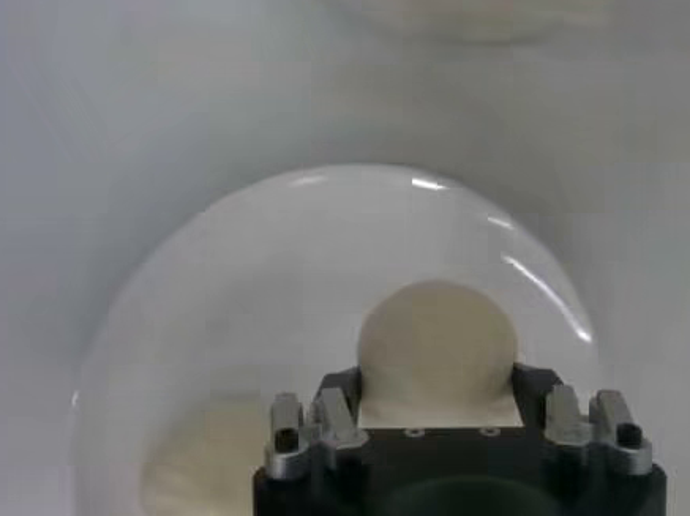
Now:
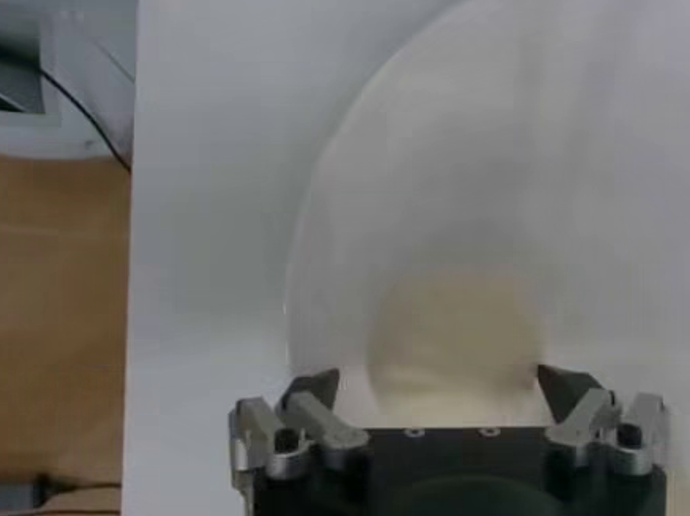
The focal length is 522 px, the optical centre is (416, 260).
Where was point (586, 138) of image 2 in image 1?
[333, 293]
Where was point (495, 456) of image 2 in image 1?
on the gripper
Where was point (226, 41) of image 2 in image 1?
[30, 223]
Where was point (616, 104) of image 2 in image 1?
[355, 267]
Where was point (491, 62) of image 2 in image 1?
[248, 242]
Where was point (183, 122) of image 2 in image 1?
out of view
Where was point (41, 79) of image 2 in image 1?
out of view
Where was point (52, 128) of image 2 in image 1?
out of view
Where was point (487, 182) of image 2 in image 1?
[251, 330]
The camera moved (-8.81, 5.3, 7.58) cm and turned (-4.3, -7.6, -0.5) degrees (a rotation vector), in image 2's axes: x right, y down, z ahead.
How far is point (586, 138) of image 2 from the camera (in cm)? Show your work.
Match in image 1: (333, 293)
Lens distortion: small
Corrected for the turn = (333, 293) rotated by (4.3, 7.6, 0.5) degrees = (403, 253)
Shift in x = 403 - 586 = -183 px
Pixels from centre = 403 - 416 = -13 px
Depth = (focal length * move right - pixels from centre * move ahead) / shift = (522 * (-8.81) - (-13) * 7.58) / (-183) = (-4598.82 - (-98.54)) / (-183) = -4500.28 / (-183) = 24.6 cm
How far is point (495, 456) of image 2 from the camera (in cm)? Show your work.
Match in image 1: it moves with the camera, so can't triangulate
Depth ≈ 15.0 cm
